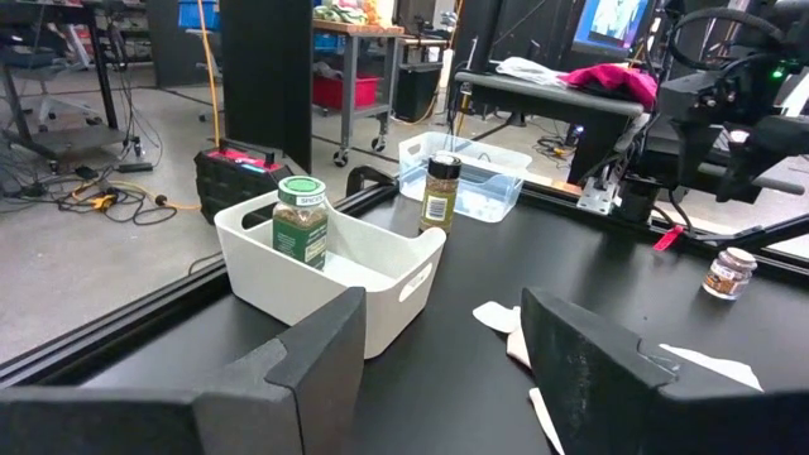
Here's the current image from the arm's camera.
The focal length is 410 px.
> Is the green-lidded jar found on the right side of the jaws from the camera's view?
No.
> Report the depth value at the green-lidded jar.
39.2 cm.
